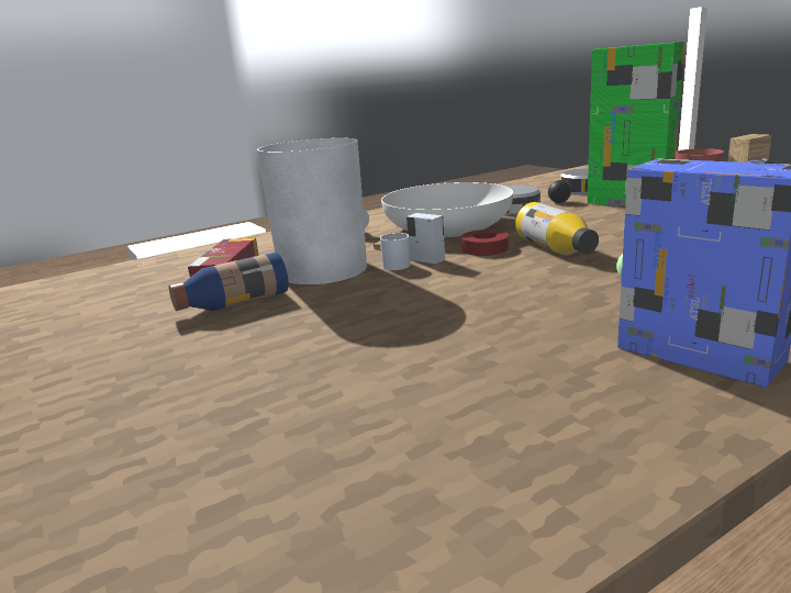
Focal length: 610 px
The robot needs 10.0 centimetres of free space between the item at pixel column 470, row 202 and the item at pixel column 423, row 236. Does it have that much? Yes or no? no
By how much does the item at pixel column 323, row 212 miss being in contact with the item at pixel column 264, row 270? approximately 1.8 centimetres
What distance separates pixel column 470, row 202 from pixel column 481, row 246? approximately 24.1 centimetres
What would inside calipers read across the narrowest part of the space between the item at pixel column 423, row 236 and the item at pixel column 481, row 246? approximately 3.7 centimetres
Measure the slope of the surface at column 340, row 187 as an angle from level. approximately 89°
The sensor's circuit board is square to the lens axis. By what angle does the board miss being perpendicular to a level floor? approximately 20°
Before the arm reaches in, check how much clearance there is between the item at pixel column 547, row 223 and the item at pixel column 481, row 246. approximately 1.8 centimetres
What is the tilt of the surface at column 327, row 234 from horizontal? approximately 88°
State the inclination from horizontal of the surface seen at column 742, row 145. approximately 89°
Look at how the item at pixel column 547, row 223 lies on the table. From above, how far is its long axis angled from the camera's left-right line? approximately 71°
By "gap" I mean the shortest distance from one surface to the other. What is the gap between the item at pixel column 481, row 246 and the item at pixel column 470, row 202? approximately 1.4 centimetres
